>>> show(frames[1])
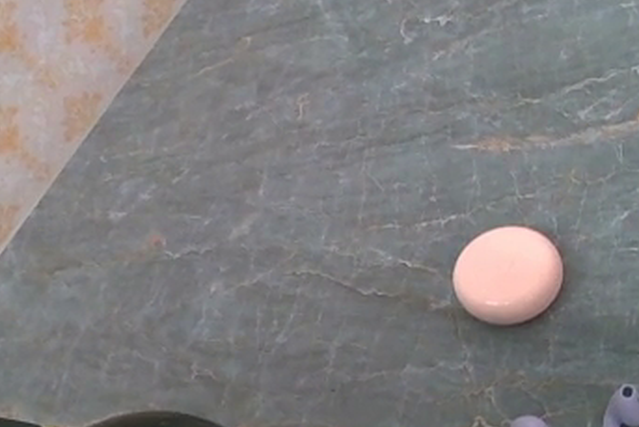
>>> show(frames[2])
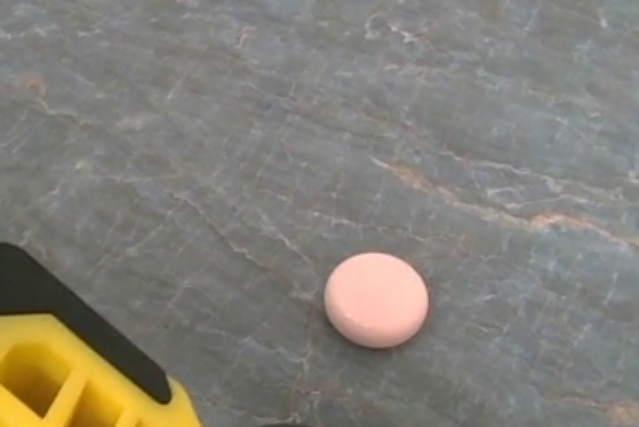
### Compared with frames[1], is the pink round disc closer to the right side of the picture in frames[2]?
No.

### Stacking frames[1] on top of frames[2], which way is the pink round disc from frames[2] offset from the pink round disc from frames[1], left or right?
Left.

